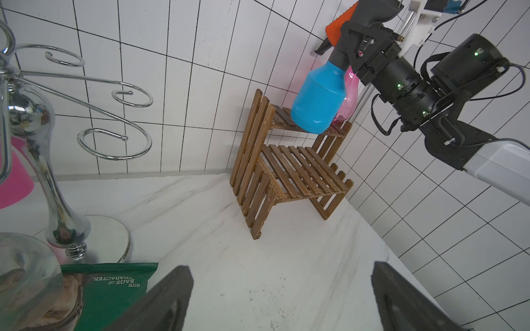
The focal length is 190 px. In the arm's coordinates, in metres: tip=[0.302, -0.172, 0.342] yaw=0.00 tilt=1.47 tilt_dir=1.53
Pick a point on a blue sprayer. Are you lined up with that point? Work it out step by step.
Blue sprayer: pixel (318, 100)
Where the gripper would land, going straight down: below the image
Gap right in the image: about 0.082 m
Gap up in the image: about 0.318 m
Image right, in the arm's axes = (cos(yaw), sin(yaw)) = (cos(0.00), sin(0.00)) = (1.000, 0.000)
Image up, in the arm's axes = (-sin(yaw), cos(yaw)) = (0.000, 1.000)
Move = gap right * image right + gap up * image up = 0.082 * (1.000, 0.000) + 0.318 * (0.000, 1.000) = (0.082, 0.318) m
Goal = tip + move = (0.302, -0.172) + (0.082, 0.318) = (0.384, 0.146) m
Distance to move = sqrt(0.082^2 + 0.318^2) = 0.328 m
Lined up (within 0.02 m)? 0.328 >= 0.02, so no
